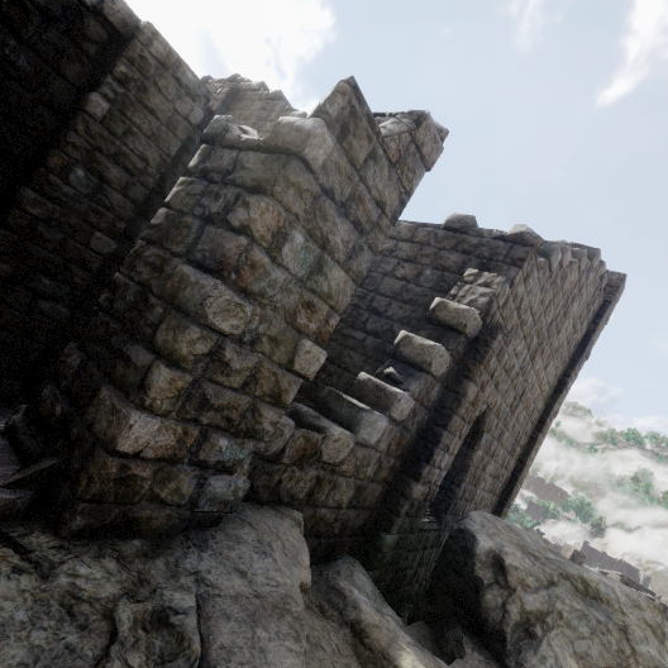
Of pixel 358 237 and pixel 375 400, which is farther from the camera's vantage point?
pixel 375 400

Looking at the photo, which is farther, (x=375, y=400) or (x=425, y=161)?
(x=375, y=400)

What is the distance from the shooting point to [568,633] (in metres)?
6.25

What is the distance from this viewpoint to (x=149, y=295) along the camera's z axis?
3104mm

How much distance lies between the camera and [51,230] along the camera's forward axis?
20.5 feet

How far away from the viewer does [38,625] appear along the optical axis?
2.02 m

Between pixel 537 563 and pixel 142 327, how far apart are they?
304 inches

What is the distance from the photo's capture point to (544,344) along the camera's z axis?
11453 millimetres

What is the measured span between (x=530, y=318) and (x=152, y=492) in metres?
8.98

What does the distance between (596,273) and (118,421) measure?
47.3 feet

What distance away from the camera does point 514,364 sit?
32.5 feet

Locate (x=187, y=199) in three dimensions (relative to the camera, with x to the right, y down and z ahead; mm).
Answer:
(-1176, -1090, 3398)

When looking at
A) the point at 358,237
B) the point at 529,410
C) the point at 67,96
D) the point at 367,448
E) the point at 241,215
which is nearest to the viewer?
the point at 241,215

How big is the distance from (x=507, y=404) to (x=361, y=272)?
29.0ft

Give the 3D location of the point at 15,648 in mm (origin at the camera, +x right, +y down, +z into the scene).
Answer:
(-1434, 1425, 1861)

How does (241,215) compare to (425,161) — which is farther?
(425,161)

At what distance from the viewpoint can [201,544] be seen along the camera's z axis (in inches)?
126

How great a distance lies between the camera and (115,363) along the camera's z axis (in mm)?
2967

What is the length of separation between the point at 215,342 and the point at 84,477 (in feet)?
3.84

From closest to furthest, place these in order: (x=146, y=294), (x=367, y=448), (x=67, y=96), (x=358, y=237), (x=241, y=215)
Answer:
(x=241, y=215) < (x=146, y=294) < (x=358, y=237) < (x=367, y=448) < (x=67, y=96)

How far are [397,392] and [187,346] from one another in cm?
370

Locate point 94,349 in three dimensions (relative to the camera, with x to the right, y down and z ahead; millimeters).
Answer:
(-1820, 126, 3190)

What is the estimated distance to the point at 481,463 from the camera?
1095cm
